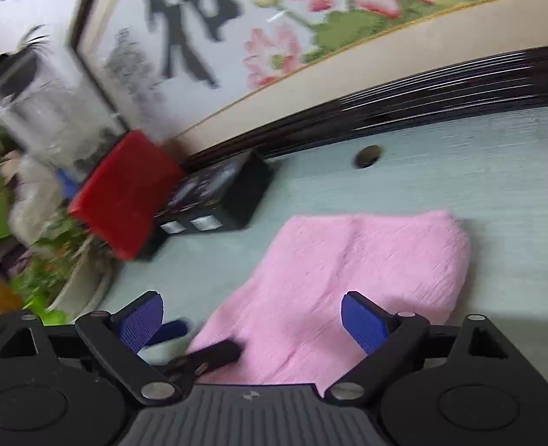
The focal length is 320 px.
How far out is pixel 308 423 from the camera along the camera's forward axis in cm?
4.8

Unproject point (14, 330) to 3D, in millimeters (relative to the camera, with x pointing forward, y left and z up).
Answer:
(64, 72, -30)

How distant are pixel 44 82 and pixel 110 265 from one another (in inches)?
15.55

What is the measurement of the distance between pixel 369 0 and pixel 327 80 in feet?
0.344

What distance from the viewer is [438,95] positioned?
0.241 metres

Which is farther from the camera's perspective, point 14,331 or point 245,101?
point 245,101

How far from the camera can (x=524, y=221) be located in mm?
152

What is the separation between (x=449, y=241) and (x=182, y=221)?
36.0 centimetres

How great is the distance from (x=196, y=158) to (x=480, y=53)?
0.490m

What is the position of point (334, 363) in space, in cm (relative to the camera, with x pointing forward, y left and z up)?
(15.7, -3.2, -7.4)

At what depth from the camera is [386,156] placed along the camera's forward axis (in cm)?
28.2

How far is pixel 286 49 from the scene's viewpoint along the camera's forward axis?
12.44 inches

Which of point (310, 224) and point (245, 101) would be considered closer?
point (310, 224)

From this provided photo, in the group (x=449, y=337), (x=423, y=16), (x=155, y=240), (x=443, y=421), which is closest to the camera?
(x=443, y=421)

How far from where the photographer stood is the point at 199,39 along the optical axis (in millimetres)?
376

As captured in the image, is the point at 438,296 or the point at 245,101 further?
the point at 245,101

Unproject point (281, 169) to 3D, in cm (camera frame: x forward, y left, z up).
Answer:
(39.7, -0.9, 6.6)

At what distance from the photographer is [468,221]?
0.600ft

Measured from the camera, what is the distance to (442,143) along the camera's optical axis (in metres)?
0.242

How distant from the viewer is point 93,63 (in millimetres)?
577

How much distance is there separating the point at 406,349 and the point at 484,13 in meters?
0.252

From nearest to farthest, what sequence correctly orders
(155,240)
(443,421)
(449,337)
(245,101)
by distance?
(443,421) → (449,337) → (245,101) → (155,240)

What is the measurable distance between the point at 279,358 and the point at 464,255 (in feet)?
0.404
